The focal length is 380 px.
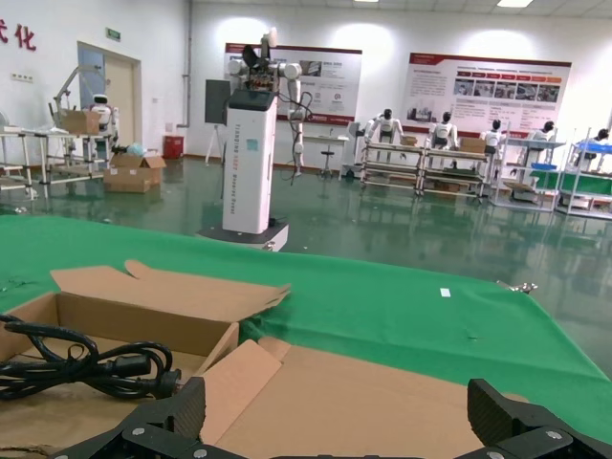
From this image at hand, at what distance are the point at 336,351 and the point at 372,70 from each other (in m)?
6.585

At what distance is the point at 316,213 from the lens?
174.01 inches

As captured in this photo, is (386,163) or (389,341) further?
(386,163)

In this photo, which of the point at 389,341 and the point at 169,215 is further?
the point at 169,215

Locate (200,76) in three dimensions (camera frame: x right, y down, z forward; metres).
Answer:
(-1.968, -2.846, 6.809)

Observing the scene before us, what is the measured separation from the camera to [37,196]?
13.646 feet

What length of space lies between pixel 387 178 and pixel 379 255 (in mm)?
3265

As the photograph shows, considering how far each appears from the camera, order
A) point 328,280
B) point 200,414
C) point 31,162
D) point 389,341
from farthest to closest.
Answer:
1. point 31,162
2. point 328,280
3. point 389,341
4. point 200,414

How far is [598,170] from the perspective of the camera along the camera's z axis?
203.21 inches

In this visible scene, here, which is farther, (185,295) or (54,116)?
(54,116)

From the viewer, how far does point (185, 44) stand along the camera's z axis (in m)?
6.823

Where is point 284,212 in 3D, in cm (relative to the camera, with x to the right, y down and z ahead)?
(-27.2, -21.9, 433.8)

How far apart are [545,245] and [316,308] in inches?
165.26

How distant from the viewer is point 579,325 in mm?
2367

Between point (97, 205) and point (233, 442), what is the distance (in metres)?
4.387

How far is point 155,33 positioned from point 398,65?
409.3 cm

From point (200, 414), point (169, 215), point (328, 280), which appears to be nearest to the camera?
point (200, 414)

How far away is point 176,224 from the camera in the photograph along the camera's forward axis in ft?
11.993

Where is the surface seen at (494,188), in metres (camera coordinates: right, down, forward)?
(2.925, -0.672, 5.836)

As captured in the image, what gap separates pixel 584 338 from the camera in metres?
2.219

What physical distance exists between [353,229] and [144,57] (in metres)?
4.740

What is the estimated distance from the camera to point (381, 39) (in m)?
6.180

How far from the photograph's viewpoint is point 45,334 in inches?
14.27
